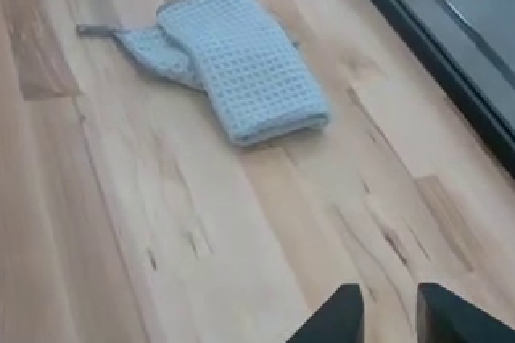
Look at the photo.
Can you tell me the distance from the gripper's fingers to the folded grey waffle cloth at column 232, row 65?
approx. 0.343 metres
